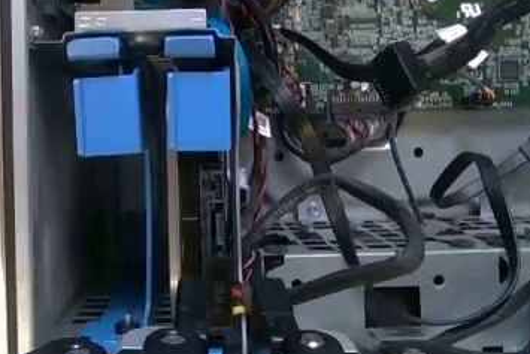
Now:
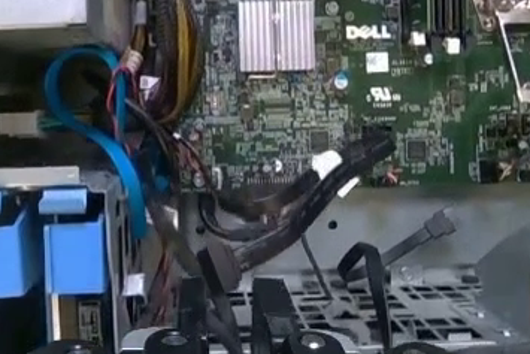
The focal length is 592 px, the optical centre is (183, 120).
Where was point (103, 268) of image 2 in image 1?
[231, 125]
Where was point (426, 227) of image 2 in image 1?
[521, 151]
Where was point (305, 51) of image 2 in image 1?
out of view
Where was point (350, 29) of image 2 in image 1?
out of view
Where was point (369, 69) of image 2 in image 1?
out of view
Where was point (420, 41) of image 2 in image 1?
out of view
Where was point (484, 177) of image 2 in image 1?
out of view
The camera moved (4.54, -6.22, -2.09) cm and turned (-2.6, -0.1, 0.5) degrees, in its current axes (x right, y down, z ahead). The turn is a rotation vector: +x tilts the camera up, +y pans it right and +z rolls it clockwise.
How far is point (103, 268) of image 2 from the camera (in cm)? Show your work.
Same point in image 1: (231, 125)
Lens distortion: small
Without the rotation = (231, 125) rotated by (2.6, 0.1, -0.5) degrees = (232, 98)
Parallax in y = 98 - 268 = -170 px
Pixels from centre = 98 - 120 = -22 px
Depth = (focal length * move down - pixels from centre * move ahead) / parallax = (592 * (-6.22) - (-22) * (-2.09)) / (-170) = (-3682.24 - 45.98) / (-170) = -3728.22 / (-170) = 21.9 cm
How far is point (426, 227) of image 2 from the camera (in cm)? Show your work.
Same point in image 1: (521, 151)
Lens distortion: small
Without the rotation = (521, 151) rotated by (2.6, 0.1, -0.5) degrees = (522, 121)
Parallax in y = 121 - 227 = -106 px
Pixels from centre = 121 - 120 = 1 px
Depth = (focal length * move down - pixels from centre * move ahead) / parallax = (592 * (-6.22) - 1 * (-2.09)) / (-106) = (-3682.24 - (-2.09)) / (-106) = -3680.15 / (-106) = 34.7 cm
